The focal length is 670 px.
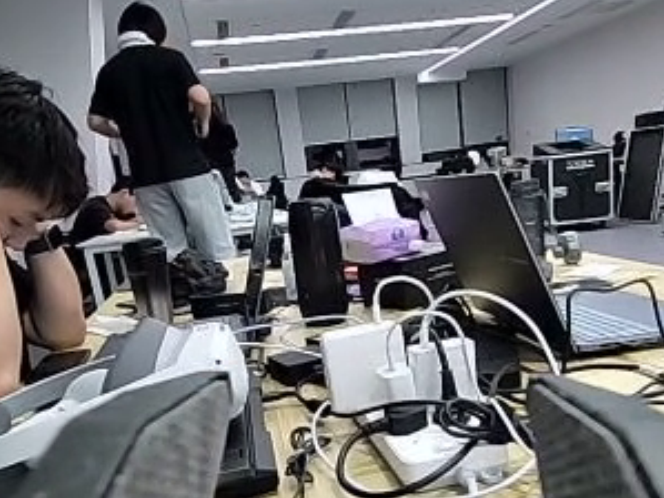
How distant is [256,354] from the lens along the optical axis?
0.994m

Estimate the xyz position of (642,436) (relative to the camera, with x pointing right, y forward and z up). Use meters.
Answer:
(0.033, 0.067, -0.020)

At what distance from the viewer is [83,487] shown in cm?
6.4

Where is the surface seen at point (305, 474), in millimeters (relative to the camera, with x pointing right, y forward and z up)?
(-24, 543, -188)

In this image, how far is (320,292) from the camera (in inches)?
45.60

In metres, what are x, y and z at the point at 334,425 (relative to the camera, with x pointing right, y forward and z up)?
(0.001, 0.651, -0.174)

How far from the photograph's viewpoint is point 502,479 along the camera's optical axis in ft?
1.585

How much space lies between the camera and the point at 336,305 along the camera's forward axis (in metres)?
1.166

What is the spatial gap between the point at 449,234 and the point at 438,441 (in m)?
0.565

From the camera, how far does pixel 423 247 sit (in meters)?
1.246

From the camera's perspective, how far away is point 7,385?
0.841 meters

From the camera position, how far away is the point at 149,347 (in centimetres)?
56.9

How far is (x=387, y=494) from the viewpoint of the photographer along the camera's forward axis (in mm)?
470
